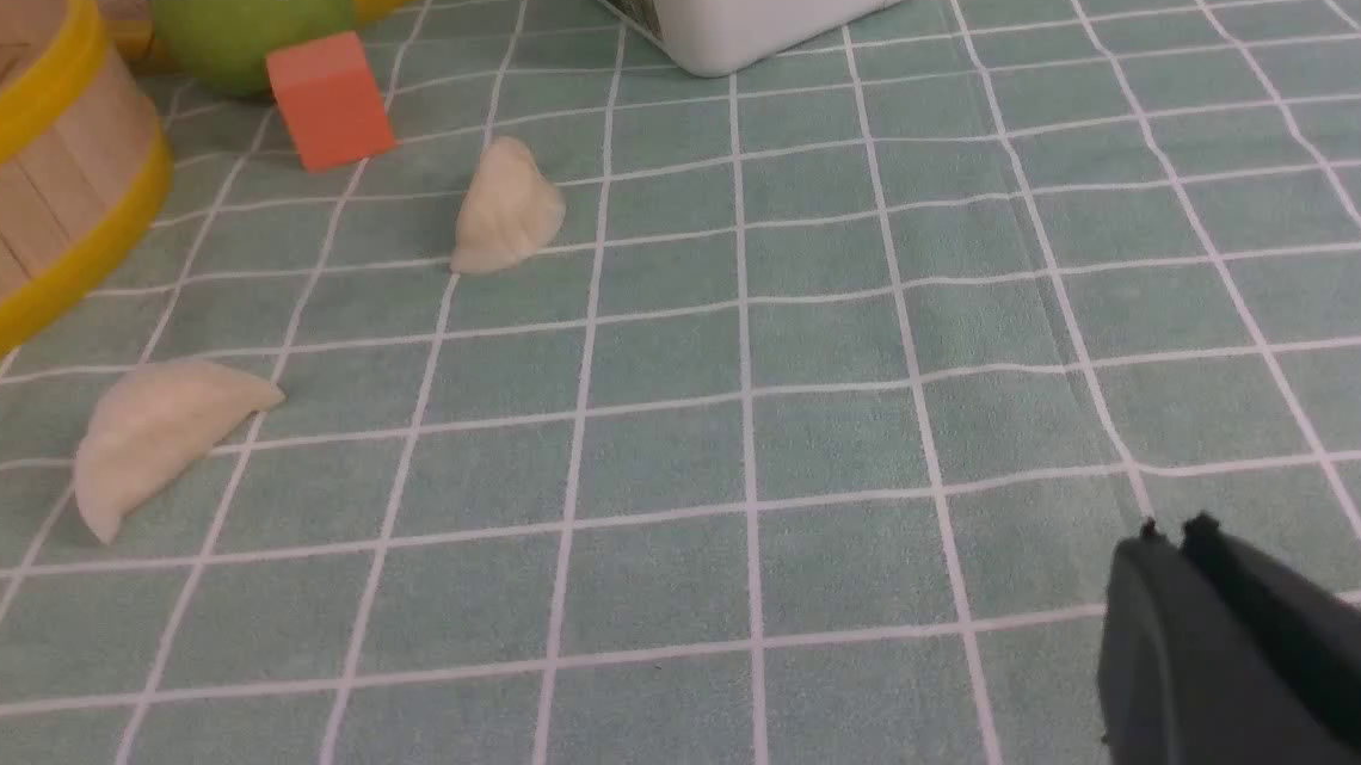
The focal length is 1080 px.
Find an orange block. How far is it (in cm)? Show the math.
Pixel: (316, 71)
Edge pixels: (309, 42), (350, 162)
Apparent span = sqrt((350 - 309)^2 + (162 - 42)^2) = 127 px
Actual span ≈ 4.6 cm
Depth = focal length * actual span / apparent span = 1080 * 4.6 / 127 = 39.1 cm
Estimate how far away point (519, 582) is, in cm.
26.6
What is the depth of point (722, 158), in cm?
38.9
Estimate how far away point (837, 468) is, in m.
0.279
